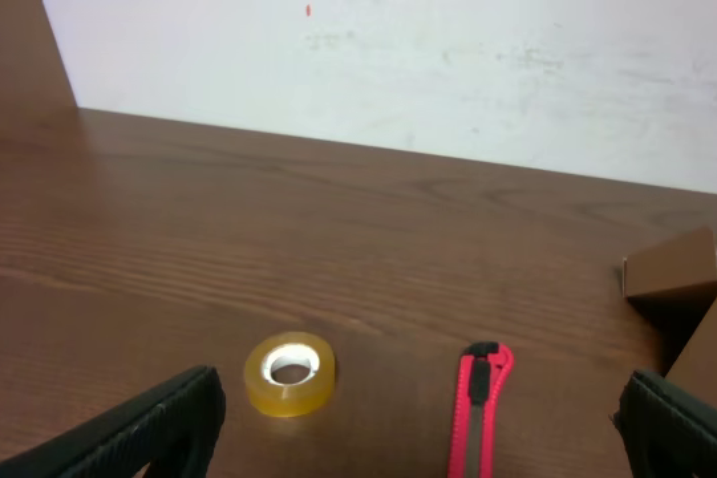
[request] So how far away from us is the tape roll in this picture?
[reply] Approx. 0.289 metres.
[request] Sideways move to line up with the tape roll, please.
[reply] 0.084 metres left.
